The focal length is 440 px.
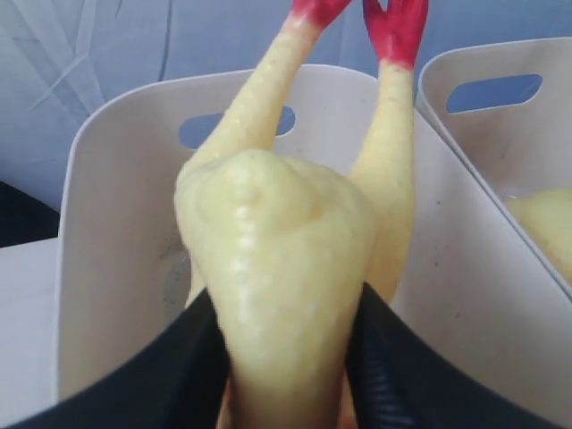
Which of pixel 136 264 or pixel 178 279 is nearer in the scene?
pixel 136 264

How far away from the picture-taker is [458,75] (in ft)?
0.978

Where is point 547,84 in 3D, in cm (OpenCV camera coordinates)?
(19.5, -8.2, 33.0)

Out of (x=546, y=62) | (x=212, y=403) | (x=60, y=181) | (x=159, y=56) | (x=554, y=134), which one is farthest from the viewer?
(x=60, y=181)

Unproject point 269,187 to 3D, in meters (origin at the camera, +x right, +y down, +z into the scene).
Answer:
(-0.003, -0.002, 0.096)

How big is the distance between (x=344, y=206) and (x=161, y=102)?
17.4cm

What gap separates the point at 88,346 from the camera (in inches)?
6.39

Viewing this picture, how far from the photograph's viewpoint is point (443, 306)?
24.3 cm

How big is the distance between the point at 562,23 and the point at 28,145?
598 mm

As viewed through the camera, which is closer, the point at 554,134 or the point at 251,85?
the point at 251,85

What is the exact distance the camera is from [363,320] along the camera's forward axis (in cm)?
9.5

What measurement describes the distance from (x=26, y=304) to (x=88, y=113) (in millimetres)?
207

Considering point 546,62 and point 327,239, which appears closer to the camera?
point 327,239

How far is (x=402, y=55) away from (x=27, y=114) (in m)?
0.392

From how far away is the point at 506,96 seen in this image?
395 mm

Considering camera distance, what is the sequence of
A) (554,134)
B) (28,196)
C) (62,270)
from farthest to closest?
(28,196), (554,134), (62,270)

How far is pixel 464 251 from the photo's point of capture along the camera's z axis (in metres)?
0.219

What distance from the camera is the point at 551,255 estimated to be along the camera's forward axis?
218mm

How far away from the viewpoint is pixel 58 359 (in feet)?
0.464

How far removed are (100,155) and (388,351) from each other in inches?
7.24

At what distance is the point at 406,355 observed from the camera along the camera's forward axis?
0.080m

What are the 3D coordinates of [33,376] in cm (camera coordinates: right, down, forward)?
(-15.5, 11.2, 27.4)

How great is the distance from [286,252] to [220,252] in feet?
0.050
